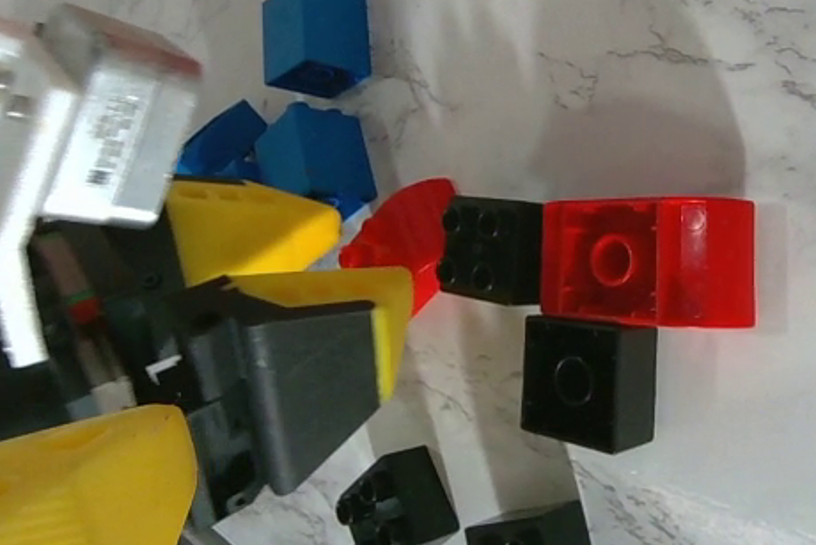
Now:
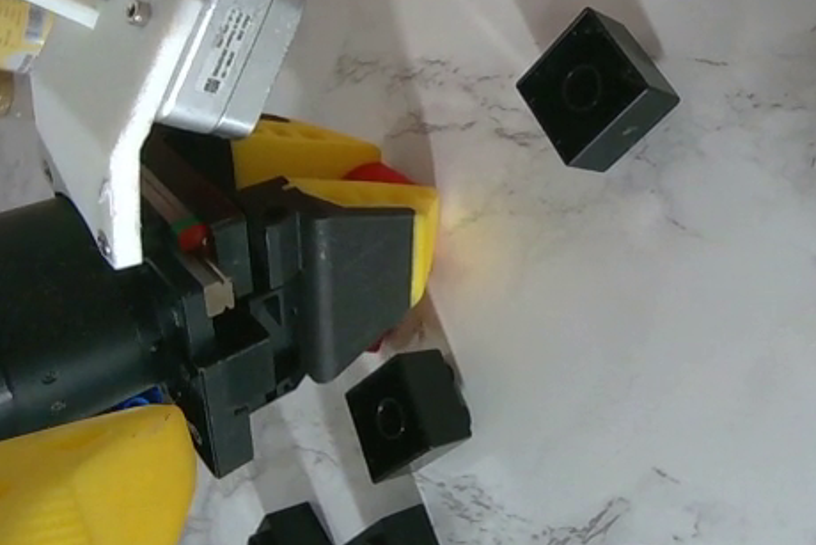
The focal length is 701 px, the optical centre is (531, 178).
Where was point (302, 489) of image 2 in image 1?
[422, 431]
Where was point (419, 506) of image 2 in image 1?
[575, 503]
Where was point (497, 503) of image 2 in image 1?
[687, 536]
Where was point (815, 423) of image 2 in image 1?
out of view
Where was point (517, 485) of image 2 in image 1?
[720, 525]
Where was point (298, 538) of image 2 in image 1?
[416, 489]
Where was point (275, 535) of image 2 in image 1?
[393, 478]
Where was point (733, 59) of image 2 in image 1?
out of view
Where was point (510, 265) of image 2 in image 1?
[769, 260]
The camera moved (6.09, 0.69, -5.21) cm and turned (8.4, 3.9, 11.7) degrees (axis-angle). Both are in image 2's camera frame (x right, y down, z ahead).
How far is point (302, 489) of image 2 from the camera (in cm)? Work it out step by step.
Match in image 1: (422, 431)
Lens distortion: small
Corrected for the turn = (422, 431) rotated by (-8.4, -3.9, -11.7) degrees = (433, 581)
Shift in x = 433 − 302 = 131 px
Pixels from centre = 433 − 531 = -98 px
Depth = (focal length × move right − pixels from centre × move ahead) ÷ shift = (701 × 6.09 − (-98) × (-5.21)) ÷ 131 = (4269.09 − 510.58) ÷ 131 = 3758.51 ÷ 131 = 28.7 cm
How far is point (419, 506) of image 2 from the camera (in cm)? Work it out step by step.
Match in image 1: (575, 503)
Lens distortion: small
Corrected for the turn = (575, 503) rotated by (-8.4, -3.9, -11.7) degrees = (610, 623)
Shift in x = 610 − 419 = 191 px
Pixels from centre = 610 − 531 = 79 px
Depth = (focal length × move right − pixels from centre × move ahead) ÷ shift = (701 × 6.09 − 79 × (-5.21)) ÷ 191 = (4269.09 − (-411.59)) ÷ 191 = 4680.68 ÷ 191 = 24.5 cm
